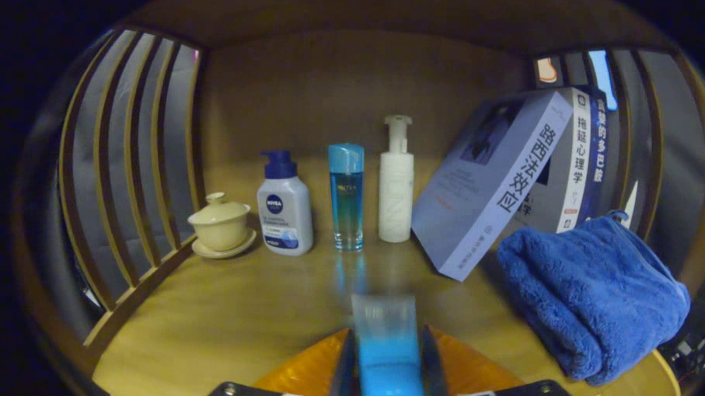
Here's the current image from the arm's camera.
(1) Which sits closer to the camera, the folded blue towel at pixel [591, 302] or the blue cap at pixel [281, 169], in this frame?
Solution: The folded blue towel.
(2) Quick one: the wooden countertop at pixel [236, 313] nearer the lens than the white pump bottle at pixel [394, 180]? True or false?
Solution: True.
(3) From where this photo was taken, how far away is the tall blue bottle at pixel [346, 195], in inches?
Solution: 11.5 inches.
